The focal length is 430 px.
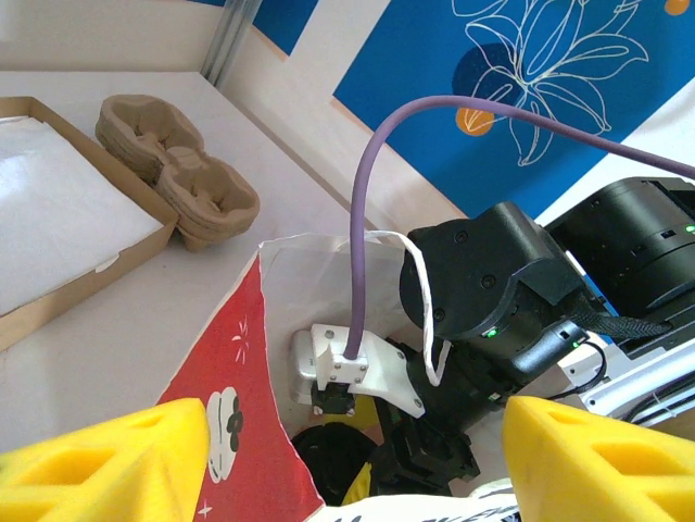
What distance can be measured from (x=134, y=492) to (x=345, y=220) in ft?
2.346

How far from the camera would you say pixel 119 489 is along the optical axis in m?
0.062

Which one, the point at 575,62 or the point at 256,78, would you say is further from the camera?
the point at 256,78

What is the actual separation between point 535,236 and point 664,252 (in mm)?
79

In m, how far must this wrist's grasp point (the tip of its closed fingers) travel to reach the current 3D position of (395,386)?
0.168

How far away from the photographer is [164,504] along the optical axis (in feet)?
0.246

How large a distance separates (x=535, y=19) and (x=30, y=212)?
0.686 m

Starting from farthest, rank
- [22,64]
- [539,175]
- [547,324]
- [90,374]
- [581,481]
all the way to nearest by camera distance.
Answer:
1. [539,175]
2. [22,64]
3. [90,374]
4. [547,324]
5. [581,481]

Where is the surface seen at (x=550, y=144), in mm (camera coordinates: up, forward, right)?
(182, 665, 316)

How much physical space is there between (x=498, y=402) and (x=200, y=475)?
0.680 ft

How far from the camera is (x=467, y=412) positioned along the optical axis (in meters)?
0.257

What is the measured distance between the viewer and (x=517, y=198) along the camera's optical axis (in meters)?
0.714

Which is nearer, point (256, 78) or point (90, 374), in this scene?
point (90, 374)

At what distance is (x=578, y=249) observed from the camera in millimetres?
240

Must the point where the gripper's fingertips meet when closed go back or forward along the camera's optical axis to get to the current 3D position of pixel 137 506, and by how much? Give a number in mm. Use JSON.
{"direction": "back", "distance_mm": 27}

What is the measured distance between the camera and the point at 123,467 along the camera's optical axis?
0.064 meters

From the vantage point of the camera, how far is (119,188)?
47.9 cm

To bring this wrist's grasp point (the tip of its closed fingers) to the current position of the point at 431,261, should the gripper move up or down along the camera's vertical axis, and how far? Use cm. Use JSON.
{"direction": "up", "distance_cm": 3.4}

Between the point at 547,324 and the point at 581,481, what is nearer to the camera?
the point at 581,481

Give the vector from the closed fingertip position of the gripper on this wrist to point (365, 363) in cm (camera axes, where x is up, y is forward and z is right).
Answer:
(-1.9, 13.2, 0.7)

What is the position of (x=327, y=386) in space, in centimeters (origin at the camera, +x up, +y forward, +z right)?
(-6.9, 23.5, -1.1)

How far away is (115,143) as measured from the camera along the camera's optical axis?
482mm

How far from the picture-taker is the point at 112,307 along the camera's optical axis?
0.418 meters

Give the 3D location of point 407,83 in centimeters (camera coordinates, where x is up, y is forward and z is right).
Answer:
(30.1, 72.5, 10.1)

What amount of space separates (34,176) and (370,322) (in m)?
0.379

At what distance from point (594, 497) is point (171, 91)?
81.6cm

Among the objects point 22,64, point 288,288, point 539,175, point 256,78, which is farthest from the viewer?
point 256,78
